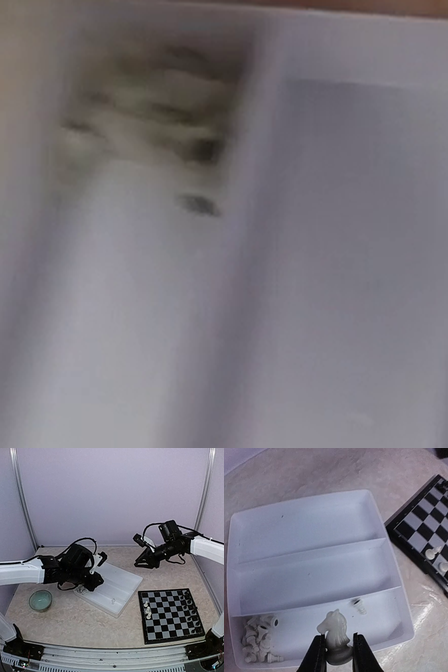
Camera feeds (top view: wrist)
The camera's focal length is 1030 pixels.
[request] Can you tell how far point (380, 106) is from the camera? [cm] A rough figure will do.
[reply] 38
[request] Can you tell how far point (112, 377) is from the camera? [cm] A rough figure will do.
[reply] 34
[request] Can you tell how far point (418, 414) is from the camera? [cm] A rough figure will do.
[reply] 31
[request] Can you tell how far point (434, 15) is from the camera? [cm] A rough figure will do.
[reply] 40
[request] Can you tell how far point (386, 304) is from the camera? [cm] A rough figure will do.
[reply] 34
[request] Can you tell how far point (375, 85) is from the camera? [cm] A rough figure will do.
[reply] 38
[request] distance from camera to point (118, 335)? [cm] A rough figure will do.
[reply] 35
